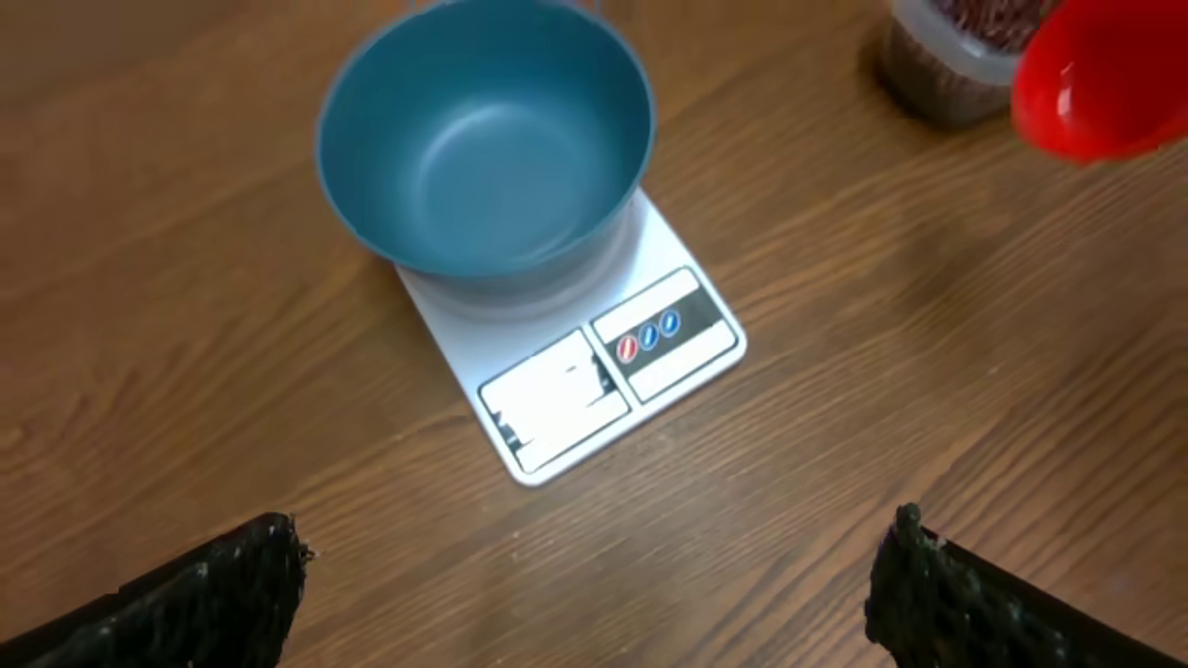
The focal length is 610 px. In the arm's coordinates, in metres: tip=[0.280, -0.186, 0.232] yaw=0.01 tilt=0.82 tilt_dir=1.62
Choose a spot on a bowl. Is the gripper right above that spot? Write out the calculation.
Bowl: pixel (487, 138)
Spot straight below the gripper: (608, 560)
Offset right in the picture ≈ -0.073 m
Offset up in the picture ≈ 0.236 m
Picture right, in the arm's axes = (cos(yaw), sin(yaw)) = (cos(0.01), sin(0.01)) = (1.000, 0.010)
Picture up, in the arm's axes = (-sin(yaw), cos(yaw)) = (-0.010, 1.000)
Move = offset right · picture right + offset up · picture up = -0.073 · (1.000, 0.010) + 0.236 · (-0.010, 1.000) = (-0.075, 0.235) m
Target = tip + move = (0.280, -0.186) + (-0.075, 0.235) = (0.205, 0.049) m
Distance to move = √((-0.075)² + 0.235²) = 0.247 m
Lined up (within 0.02 m)? 0.247 ≥ 0.02, so no
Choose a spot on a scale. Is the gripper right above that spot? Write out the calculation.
Scale: pixel (613, 362)
Spot straight below the gripper: (608, 560)
Offset right in the picture ≈ 0.003 m
Offset up in the picture ≈ 0.104 m
Picture right, in the arm's axes = (cos(yaw), sin(yaw)) = (cos(0.01), sin(0.01)) = (1.000, 0.010)
Picture up, in the arm's axes = (-sin(yaw), cos(yaw)) = (-0.010, 1.000)
Move = offset right · picture right + offset up · picture up = 0.003 · (1.000, 0.010) + 0.104 · (-0.010, 1.000) = (0.002, 0.104) m
Target = tip + move = (0.280, -0.186) + (0.002, 0.104) = (0.282, -0.082) m
Distance to move = √(0.002² + 0.104²) = 0.104 m
Lined up (within 0.02 m)? 0.104 ≥ 0.02, so no
